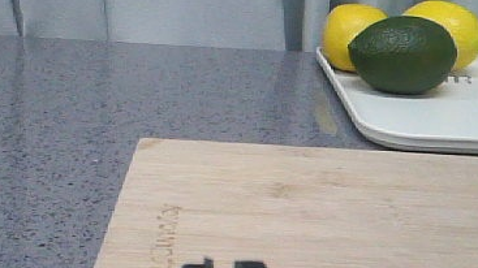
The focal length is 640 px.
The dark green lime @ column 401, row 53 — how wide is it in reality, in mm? About 77 mm.
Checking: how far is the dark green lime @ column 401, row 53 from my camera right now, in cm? 51.2 cm.
